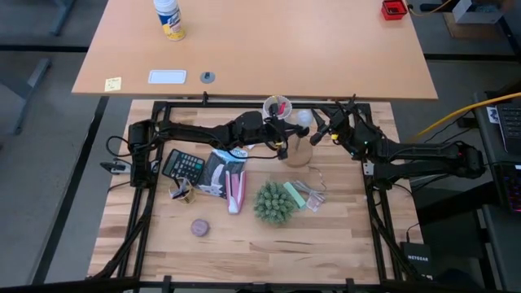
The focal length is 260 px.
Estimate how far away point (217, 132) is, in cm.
78.2
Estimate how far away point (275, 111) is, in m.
0.822
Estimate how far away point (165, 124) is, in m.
0.706
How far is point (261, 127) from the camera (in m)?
0.810
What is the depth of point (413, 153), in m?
0.739
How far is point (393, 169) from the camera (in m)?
0.899
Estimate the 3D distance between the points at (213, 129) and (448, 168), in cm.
70.7
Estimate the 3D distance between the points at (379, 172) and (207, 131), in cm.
61.7
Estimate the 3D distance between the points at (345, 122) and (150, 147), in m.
0.560
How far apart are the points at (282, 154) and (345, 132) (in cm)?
20.2
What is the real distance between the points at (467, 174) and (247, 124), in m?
0.634
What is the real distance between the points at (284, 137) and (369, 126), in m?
0.250
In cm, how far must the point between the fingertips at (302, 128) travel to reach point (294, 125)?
3.3
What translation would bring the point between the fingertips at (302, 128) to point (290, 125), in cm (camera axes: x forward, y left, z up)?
-2.1, 4.3, 0.6
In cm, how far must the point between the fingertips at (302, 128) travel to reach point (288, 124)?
5.4
